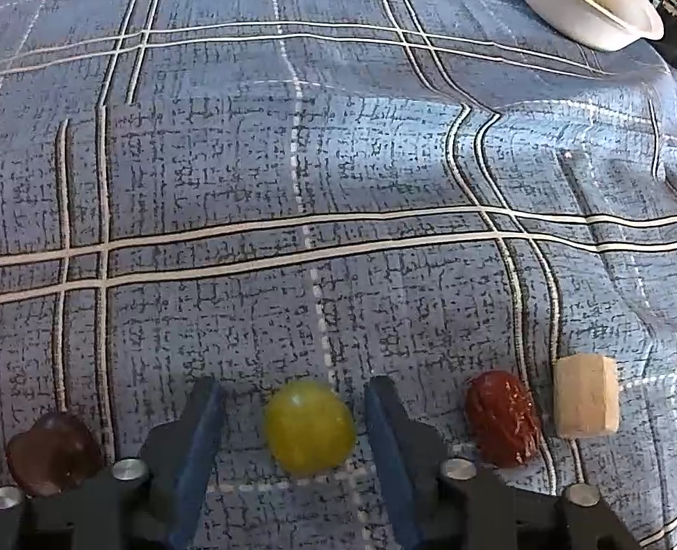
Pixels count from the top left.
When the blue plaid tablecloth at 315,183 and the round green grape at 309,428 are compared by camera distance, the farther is the blue plaid tablecloth.
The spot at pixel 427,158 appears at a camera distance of 17 cm.
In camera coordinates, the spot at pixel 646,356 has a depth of 15 cm.
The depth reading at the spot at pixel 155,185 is 15 cm.
